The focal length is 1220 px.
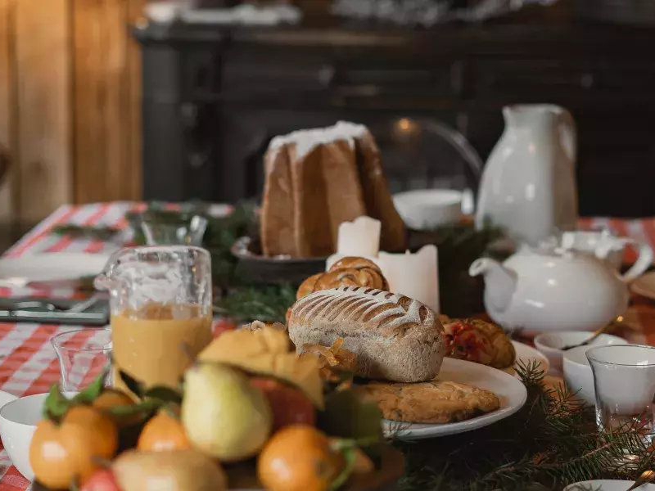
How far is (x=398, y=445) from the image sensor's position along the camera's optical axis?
97 cm

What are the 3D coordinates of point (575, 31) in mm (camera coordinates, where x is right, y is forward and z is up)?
(674, 3273, 582)

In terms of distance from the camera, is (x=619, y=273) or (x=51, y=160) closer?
(x=619, y=273)

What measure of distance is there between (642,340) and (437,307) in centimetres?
28

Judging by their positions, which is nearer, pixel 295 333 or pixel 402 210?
pixel 295 333

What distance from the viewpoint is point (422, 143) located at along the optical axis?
3429 mm

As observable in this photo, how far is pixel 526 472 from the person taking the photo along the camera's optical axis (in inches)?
37.7

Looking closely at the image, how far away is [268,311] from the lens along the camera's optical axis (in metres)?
1.54

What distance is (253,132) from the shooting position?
11.5ft

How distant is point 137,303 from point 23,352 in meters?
0.59

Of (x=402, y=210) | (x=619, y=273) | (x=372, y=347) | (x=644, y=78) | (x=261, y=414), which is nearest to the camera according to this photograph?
(x=261, y=414)

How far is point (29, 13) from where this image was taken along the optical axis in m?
3.87

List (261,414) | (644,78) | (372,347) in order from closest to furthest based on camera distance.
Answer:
(261,414)
(372,347)
(644,78)

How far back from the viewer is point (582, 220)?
2699 mm

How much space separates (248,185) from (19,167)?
2.83 feet

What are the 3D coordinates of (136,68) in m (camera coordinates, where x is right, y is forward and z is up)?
(-0.61, 3.95, 0.57)

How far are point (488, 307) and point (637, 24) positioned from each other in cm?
198

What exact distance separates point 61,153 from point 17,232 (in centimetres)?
29

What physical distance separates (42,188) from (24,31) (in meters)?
0.50

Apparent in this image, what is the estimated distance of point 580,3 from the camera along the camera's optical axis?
3.47 m

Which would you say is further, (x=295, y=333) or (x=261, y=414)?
(x=295, y=333)

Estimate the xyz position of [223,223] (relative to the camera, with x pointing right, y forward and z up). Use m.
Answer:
(-0.17, 2.06, 0.04)

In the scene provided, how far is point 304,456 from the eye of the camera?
692 mm
